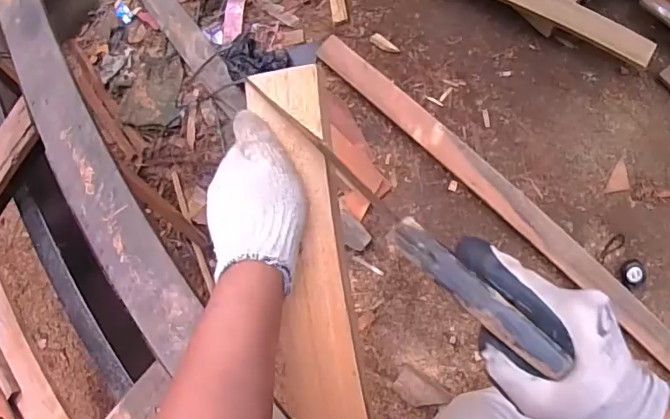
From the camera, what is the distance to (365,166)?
4.438 ft

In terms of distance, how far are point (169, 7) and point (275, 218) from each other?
4.866 ft

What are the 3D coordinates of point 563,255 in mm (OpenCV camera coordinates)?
(515, 99, 1125)

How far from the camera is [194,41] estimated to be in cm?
156.0

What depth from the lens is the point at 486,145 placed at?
1277 millimetres

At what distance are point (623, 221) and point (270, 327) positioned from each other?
1.079m

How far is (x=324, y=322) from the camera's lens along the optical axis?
0.457 meters

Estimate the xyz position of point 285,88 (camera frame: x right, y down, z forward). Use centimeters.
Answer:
(-4.7, -10.5, 45.9)

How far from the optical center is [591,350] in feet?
0.889

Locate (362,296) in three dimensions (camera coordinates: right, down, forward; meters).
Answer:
(0.067, 0.217, 1.326)

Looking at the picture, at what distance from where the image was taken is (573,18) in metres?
1.147

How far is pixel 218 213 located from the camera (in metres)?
0.441

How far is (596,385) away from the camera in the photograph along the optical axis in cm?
26.8

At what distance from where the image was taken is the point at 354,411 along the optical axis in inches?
17.87
